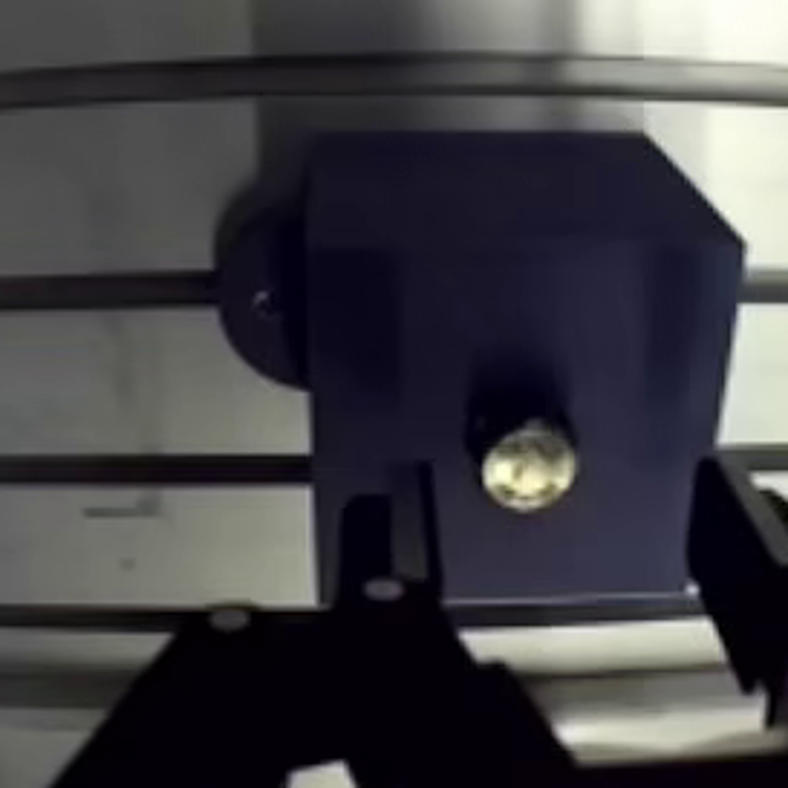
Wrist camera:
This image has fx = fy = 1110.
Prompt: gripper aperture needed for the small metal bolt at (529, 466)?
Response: 1.6 cm.

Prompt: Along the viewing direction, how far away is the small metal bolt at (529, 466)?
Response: 19.0 cm.

